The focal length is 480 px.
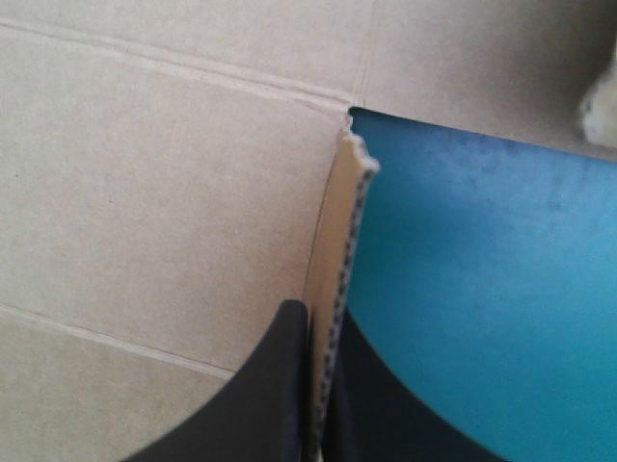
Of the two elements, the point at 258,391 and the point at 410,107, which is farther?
the point at 410,107

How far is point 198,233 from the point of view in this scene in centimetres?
17.8

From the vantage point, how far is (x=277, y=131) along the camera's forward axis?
0.166 metres

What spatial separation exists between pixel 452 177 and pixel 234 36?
0.087 meters

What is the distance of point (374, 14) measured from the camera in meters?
0.153

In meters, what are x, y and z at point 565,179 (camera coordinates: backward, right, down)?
(-0.156, 0.084, -0.009)

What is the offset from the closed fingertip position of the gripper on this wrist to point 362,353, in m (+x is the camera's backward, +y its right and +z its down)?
(0.031, 0.009, -0.004)

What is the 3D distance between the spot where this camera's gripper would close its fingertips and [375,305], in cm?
5.7

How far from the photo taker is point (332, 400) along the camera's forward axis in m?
0.078

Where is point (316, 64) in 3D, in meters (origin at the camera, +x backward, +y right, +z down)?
(-0.159, 0.003, -0.048)

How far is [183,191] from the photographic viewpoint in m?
0.176

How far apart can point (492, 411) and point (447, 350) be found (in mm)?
28

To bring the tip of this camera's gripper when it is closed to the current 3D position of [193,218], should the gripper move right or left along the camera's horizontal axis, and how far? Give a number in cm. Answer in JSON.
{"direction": "left", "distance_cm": 4.4}

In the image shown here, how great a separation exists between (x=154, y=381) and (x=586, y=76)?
0.626ft

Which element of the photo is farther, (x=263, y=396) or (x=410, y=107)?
(x=410, y=107)

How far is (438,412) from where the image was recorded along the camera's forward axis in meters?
0.180

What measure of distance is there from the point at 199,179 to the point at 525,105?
0.113 metres

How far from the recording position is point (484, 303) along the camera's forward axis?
0.168 meters

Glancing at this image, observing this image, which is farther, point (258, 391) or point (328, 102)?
point (328, 102)

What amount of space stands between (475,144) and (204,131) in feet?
0.305

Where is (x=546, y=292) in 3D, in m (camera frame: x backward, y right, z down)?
(-0.164, 0.082, 0.029)

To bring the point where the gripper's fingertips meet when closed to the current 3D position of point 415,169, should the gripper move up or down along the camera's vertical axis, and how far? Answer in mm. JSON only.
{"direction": "up", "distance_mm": 45}

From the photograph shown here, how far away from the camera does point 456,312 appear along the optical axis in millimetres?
171

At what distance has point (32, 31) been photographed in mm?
170
